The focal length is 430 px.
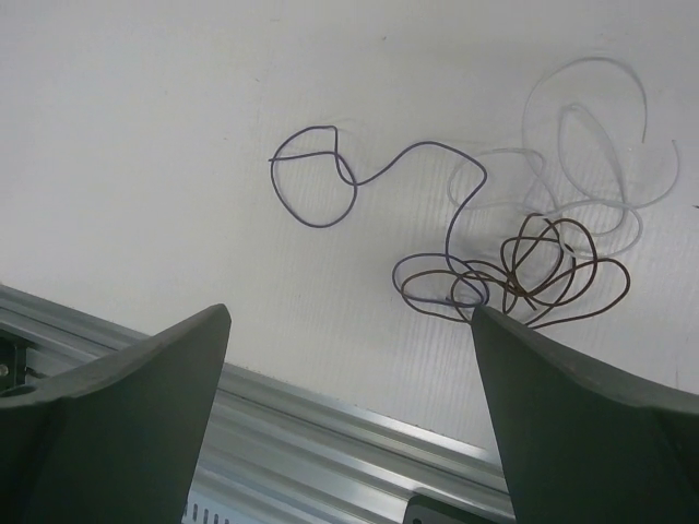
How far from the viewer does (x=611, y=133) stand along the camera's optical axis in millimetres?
256

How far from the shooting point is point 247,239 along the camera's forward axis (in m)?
0.34

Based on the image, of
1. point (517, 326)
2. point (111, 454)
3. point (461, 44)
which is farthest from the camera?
point (461, 44)

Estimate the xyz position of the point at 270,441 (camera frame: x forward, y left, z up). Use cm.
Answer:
(35.2, 7.1, -15.0)

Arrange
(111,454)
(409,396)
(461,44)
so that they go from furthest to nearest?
(409,396)
(461,44)
(111,454)

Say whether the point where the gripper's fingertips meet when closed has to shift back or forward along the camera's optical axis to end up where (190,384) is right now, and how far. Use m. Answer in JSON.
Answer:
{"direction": "back", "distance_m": 0.034}

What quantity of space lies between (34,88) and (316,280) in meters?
0.33

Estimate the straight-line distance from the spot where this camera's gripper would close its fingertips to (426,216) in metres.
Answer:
0.16

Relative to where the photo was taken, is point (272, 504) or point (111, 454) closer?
point (111, 454)

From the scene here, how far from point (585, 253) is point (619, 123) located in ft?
0.26

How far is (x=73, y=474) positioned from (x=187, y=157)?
1.051 feet

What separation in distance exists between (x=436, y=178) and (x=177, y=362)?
0.22 metres

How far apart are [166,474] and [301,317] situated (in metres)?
0.23

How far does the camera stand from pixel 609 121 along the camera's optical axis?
256 mm

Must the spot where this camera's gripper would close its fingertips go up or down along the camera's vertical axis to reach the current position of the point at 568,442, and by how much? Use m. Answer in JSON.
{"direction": "down", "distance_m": 0.019}

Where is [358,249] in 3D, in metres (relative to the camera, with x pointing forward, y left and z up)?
(0.312, -0.002, 0.008)

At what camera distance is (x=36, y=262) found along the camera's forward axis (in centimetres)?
41.7

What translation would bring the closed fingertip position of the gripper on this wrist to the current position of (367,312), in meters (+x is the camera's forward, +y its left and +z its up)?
(0.166, -0.010, -0.021)

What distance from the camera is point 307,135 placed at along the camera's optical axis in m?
0.32

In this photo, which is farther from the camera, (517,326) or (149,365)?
(517,326)

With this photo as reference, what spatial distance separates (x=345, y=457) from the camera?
1.089 ft

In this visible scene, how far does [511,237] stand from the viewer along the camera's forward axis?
279mm

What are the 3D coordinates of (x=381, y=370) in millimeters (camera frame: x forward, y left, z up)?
(316, -19, -81)

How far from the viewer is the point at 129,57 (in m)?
0.36

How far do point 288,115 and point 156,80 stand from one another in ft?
0.42

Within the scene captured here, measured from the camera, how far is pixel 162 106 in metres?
0.35

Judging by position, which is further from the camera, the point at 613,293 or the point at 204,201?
the point at 204,201
